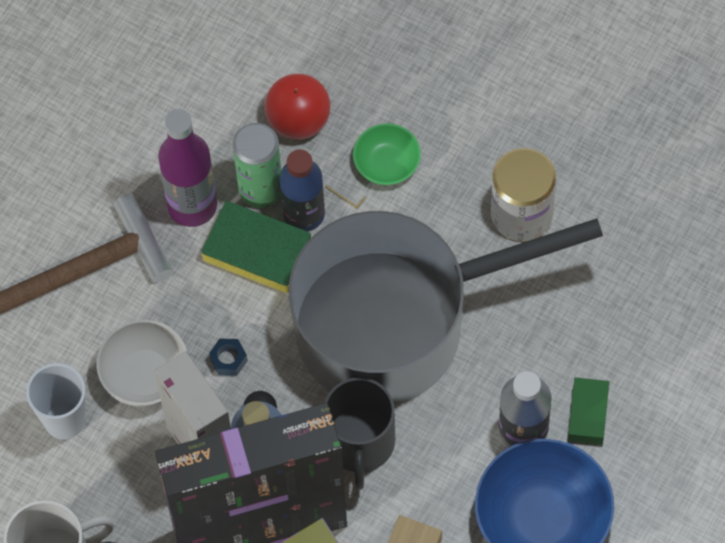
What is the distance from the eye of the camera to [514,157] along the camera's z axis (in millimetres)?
3709

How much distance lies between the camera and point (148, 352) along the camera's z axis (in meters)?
3.739

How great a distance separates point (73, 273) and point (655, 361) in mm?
690

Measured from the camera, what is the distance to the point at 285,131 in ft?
12.475

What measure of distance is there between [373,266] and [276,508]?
382 mm

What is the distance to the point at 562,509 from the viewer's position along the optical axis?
3654 millimetres

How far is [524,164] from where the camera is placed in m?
3.706

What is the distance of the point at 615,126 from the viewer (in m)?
3.844

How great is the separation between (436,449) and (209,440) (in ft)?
1.223

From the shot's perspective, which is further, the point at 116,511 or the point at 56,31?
the point at 56,31

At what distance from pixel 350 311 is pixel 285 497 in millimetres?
330

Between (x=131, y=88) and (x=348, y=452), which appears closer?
(x=348, y=452)

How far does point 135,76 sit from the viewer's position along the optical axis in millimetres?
3883

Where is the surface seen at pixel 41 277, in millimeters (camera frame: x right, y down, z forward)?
(-377, 8, 3755)

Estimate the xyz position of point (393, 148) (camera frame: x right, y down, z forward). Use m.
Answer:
(0.038, -0.148, 3.834)

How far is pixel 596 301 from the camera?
375.6 centimetres

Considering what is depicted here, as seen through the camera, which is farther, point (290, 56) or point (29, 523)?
point (290, 56)
